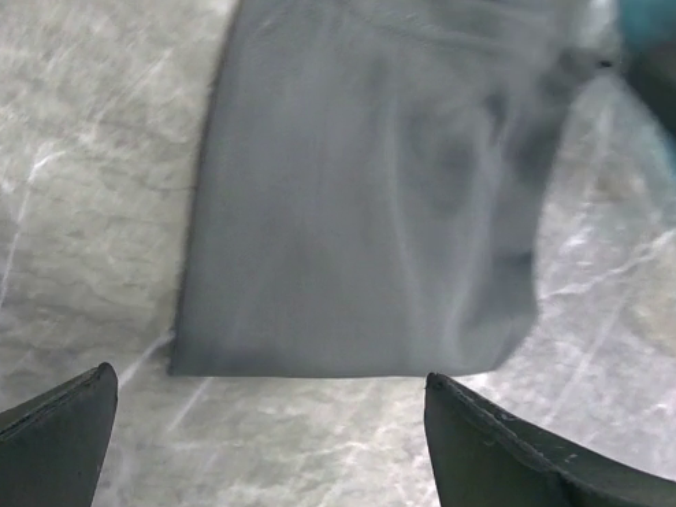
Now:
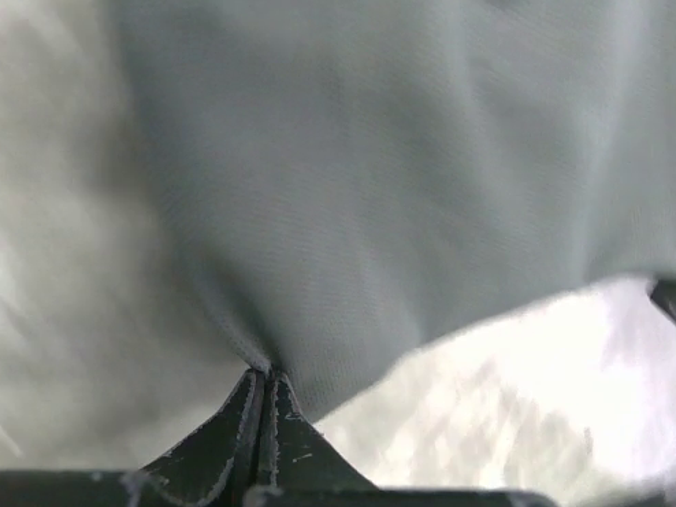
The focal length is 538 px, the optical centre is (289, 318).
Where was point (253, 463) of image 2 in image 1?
on the gripper
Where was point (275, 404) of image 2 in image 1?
on the gripper
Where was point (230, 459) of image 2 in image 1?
on the gripper
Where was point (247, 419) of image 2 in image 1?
on the gripper
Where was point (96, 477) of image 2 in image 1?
on the gripper
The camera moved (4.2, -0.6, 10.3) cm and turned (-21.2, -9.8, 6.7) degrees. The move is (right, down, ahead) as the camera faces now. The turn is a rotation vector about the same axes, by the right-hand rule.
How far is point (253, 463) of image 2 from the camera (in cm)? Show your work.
Same point in image 1: it moves with the camera, so can't triangulate
Estimated depth: about 8.6 cm
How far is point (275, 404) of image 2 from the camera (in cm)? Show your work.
Same point in image 1: it moves with the camera, so can't triangulate
Estimated depth: about 11.4 cm
